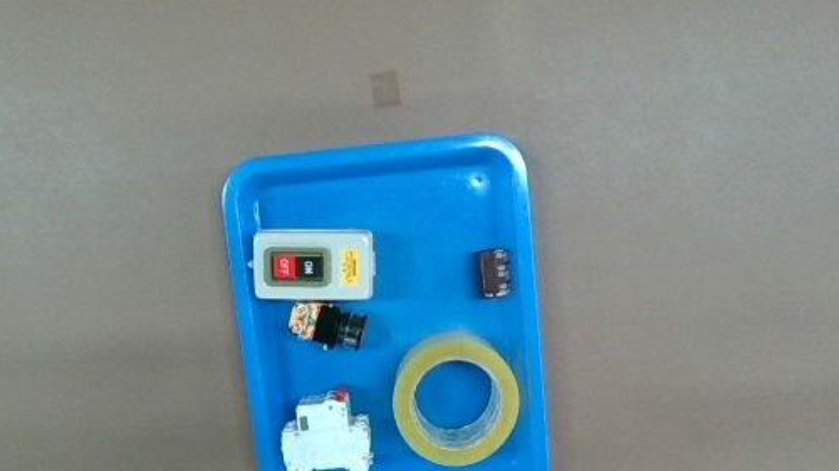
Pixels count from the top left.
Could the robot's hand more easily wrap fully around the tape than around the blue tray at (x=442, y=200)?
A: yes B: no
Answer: A
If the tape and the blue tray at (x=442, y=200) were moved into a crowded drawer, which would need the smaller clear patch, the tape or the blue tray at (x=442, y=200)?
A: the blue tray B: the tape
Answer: B
